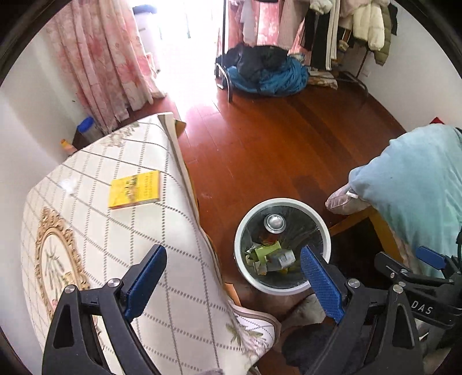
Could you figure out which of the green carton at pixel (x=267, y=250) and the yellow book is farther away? The green carton
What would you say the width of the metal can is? 5.3 cm
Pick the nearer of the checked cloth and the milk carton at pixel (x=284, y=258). The checked cloth
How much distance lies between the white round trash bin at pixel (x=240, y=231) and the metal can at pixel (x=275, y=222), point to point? 10.9 cm
